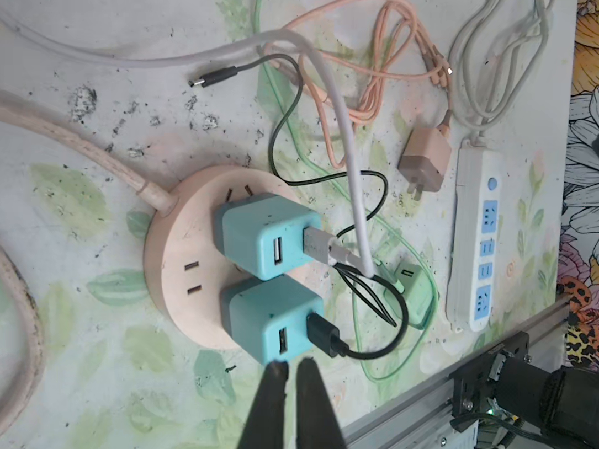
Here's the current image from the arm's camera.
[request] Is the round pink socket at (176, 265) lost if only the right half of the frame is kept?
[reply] Yes
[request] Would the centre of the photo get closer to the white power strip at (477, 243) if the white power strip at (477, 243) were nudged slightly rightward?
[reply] No
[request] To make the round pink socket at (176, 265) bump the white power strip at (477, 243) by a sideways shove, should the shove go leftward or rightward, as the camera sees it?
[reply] Rightward
